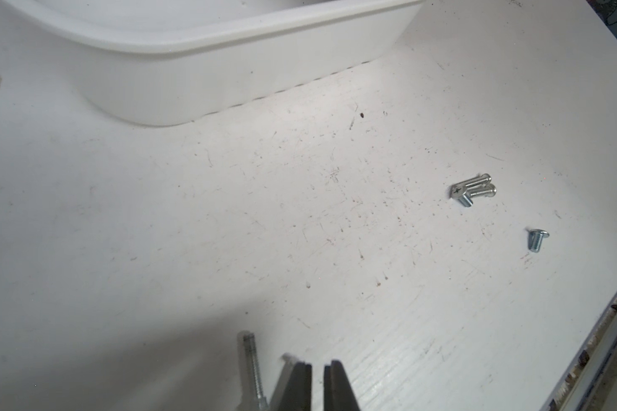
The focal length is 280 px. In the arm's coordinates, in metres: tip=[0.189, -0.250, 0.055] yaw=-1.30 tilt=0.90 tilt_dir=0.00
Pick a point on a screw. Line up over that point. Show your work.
Screw: pixel (258, 407)
Where the gripper would land: (287, 360)
Offset right in the picture ≈ -0.012 m
Offset up in the picture ≈ -0.017 m
Picture right, in the arm's axes = (cos(yaw), sin(yaw)) = (cos(-1.30), sin(-1.30)) = (0.267, -0.964)
Picture up, in the arm's axes = (-sin(yaw), cos(yaw)) = (0.964, 0.267)
Move = offset right * picture right + offset up * picture up = -0.012 * (0.267, -0.964) + (-0.017) * (0.964, 0.267) = (-0.020, 0.007) m
Goal = tip + move = (0.189, -0.250) + (-0.020, 0.007) = (0.169, -0.243) m
Distance to move = sqrt((-0.020)^2 + 0.007^2) = 0.021 m
Lined up already (within 0.02 m)? 0.021 >= 0.02, so no
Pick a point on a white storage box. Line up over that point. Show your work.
White storage box: pixel (191, 40)
Where the gripper would land: (287, 360)
Offset right in the picture ≈ -0.054 m
Offset up in the picture ≈ 0.101 m
Picture right, in the arm's axes = (cos(yaw), sin(yaw)) = (cos(-1.30), sin(-1.30)) = (0.267, -0.964)
Picture up, in the arm's axes = (-sin(yaw), cos(yaw)) = (0.964, 0.267)
Move = offset right * picture right + offset up * picture up = -0.054 * (0.267, -0.964) + 0.101 * (0.964, 0.267) = (0.083, 0.079) m
Goal = tip + move = (0.189, -0.250) + (0.083, 0.079) = (0.272, -0.171) m
Distance to move = sqrt(0.083^2 + 0.079^2) = 0.115 m
Lined up already (within 0.02 m)? 0.115 >= 0.02, so no
